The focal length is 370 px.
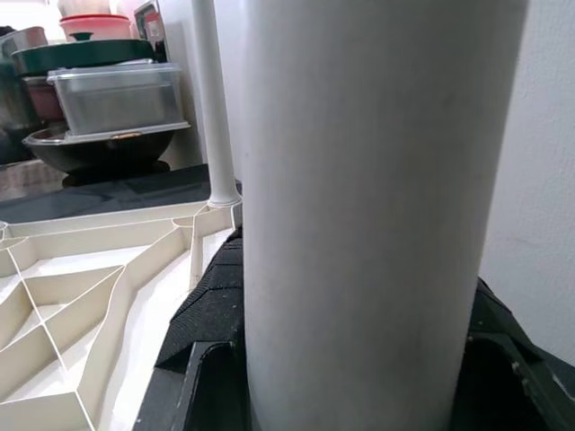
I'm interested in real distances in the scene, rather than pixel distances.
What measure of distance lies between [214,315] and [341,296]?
0.94 inches

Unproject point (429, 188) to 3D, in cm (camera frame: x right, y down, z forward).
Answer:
(2.0, -0.3, 5.1)

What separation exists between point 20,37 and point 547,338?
1.107 m

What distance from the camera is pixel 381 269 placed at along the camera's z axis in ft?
0.171

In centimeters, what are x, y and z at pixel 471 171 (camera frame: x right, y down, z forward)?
(2.6, -0.6, 5.2)

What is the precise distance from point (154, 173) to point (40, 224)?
0.919 feet

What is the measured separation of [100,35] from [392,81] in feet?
3.319

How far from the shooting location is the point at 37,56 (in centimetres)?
74.3

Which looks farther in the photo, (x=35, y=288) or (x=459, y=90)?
(x=35, y=288)

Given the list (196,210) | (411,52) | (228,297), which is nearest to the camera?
(411,52)

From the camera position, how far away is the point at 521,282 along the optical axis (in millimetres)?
324

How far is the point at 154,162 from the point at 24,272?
43.2 centimetres

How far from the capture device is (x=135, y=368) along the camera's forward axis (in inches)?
10.44

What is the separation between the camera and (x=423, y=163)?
0.162 feet

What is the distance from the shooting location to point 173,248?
419 mm

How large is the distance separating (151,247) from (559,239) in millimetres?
387

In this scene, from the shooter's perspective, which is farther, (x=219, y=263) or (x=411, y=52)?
(x=219, y=263)

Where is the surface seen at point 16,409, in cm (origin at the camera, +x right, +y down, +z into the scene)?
(-16.1, 11.7, 21.6)

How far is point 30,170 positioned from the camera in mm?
859

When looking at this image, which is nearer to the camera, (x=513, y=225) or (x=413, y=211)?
(x=413, y=211)

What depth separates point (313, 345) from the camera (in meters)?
0.053

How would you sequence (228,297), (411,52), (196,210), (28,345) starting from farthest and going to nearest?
1. (196,210)
2. (28,345)
3. (228,297)
4. (411,52)

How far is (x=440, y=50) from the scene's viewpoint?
4.6cm
